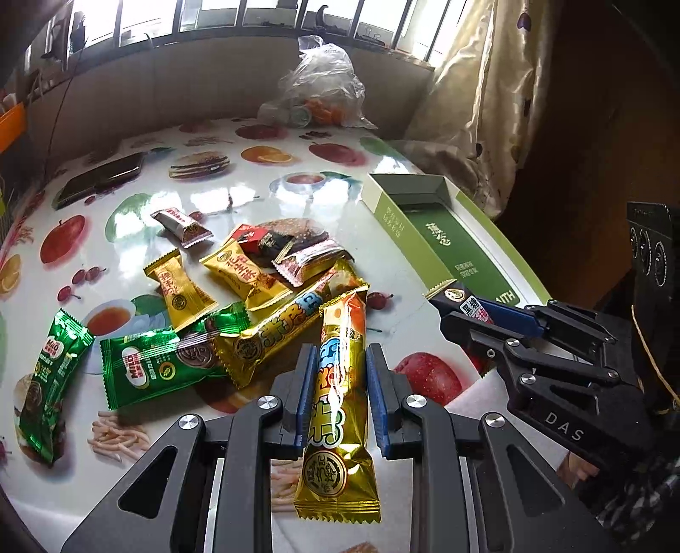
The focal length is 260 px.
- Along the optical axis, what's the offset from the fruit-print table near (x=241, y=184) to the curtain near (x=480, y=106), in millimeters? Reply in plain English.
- It's 198 millimeters farther away.
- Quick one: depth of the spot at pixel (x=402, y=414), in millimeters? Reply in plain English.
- Depth: 75 millimeters.
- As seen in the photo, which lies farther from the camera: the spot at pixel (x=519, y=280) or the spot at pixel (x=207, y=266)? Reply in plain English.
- The spot at pixel (x=519, y=280) is the more distant one.
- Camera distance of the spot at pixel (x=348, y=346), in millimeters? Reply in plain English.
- Approximately 115 millimeters.
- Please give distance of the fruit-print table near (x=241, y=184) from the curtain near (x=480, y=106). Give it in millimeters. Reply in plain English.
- Estimated: 637 millimeters.
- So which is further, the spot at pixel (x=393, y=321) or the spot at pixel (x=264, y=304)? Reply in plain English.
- the spot at pixel (x=393, y=321)
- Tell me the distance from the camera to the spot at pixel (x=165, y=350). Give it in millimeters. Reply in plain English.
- Estimated at 146 millimeters.
